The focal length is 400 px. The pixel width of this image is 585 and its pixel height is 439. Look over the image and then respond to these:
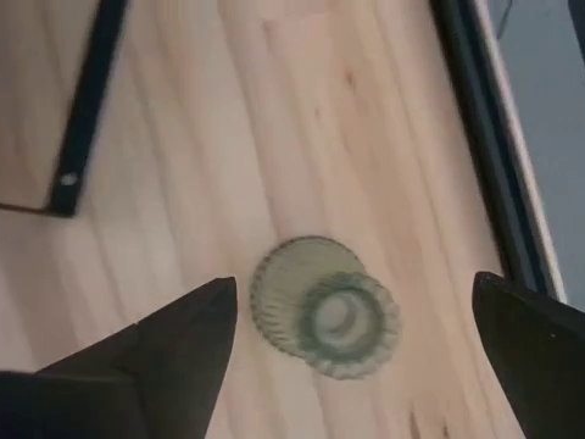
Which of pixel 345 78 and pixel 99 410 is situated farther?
pixel 345 78

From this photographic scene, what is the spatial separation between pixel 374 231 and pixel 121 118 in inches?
6.20

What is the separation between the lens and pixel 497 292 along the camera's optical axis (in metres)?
0.090

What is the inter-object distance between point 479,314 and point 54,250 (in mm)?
211

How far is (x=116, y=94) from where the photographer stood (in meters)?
0.227

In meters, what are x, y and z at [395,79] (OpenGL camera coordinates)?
(0.065, 0.087, -0.243)

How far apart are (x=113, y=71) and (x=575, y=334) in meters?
0.243

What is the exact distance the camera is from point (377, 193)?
9.33 inches

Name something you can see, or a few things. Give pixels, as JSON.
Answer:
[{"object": "olive-green ribbed glass candle holder", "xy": [324, 309]}]

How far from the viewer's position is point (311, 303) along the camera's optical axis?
0.480 ft

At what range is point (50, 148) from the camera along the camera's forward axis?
22.2 centimetres

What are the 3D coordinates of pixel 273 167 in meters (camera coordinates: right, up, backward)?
(-0.011, 0.030, -0.232)

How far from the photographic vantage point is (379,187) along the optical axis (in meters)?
0.237

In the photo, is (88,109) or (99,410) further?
(88,109)

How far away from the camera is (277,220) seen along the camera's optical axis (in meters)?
0.230

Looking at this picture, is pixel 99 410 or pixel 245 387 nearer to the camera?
pixel 99 410

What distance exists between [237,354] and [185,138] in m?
0.125

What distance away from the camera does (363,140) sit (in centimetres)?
23.9
